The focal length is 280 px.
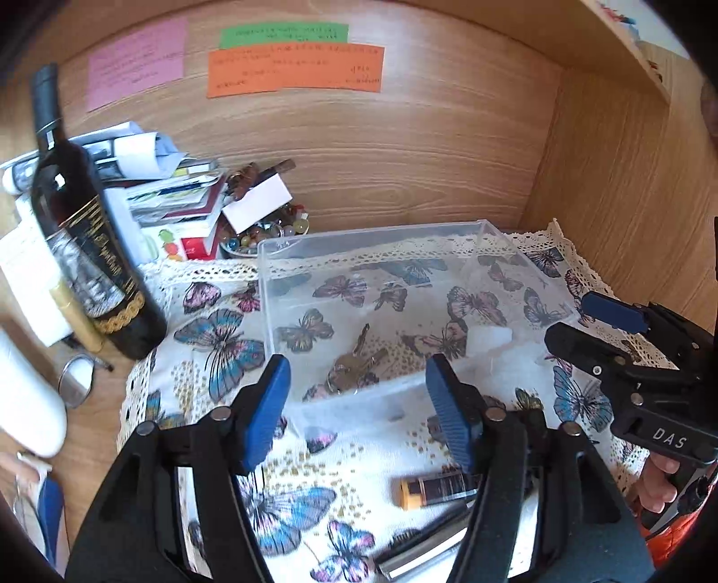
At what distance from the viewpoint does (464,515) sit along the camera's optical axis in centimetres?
13.4

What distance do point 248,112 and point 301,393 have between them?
0.31 metres

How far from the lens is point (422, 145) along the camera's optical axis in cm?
34.0

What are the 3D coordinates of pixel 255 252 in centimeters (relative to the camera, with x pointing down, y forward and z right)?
(-3.9, 27.4, -10.9)

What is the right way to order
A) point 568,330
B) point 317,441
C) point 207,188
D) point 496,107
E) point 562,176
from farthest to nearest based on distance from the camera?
point 562,176 → point 496,107 → point 207,188 → point 317,441 → point 568,330

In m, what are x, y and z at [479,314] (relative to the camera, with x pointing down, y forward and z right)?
(0.028, 0.288, 0.134)

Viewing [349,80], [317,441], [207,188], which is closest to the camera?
[317,441]

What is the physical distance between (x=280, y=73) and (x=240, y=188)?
148 mm

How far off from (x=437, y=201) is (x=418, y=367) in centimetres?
28.1

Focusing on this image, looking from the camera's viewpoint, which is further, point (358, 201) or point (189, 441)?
point (358, 201)

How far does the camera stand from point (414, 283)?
317mm

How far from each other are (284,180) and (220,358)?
23.2 centimetres

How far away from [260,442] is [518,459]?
0.254ft

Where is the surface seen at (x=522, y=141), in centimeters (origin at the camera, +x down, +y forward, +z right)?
(-24.7, 35.5, 27.3)

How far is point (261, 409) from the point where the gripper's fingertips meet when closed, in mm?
59

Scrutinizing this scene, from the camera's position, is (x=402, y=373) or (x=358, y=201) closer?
(x=402, y=373)

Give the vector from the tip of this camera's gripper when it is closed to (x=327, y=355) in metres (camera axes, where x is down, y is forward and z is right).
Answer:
(0.023, 0.105, -0.027)

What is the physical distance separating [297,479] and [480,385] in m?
0.17

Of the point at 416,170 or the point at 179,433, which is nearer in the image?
the point at 179,433

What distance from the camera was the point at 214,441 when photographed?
62 mm

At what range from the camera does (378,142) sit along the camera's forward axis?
0.32 meters

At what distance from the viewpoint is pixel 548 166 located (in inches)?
14.45

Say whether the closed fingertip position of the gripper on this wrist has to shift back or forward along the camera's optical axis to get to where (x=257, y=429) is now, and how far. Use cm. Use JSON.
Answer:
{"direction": "back", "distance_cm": 5.5}

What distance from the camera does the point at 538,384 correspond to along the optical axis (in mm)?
222

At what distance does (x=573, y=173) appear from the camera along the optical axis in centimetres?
31.9

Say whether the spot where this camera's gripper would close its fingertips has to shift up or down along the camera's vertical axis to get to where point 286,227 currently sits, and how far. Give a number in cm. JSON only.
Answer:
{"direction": "up", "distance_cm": 10.4}

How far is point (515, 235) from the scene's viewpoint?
1.275 ft
